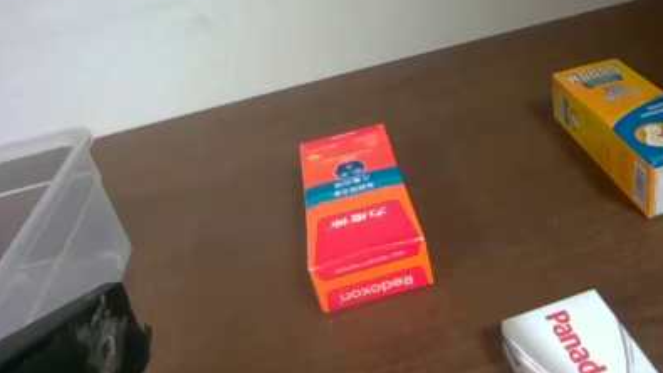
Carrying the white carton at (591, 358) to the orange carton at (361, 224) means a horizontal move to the left in the frame.
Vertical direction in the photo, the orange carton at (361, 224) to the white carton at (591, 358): down.
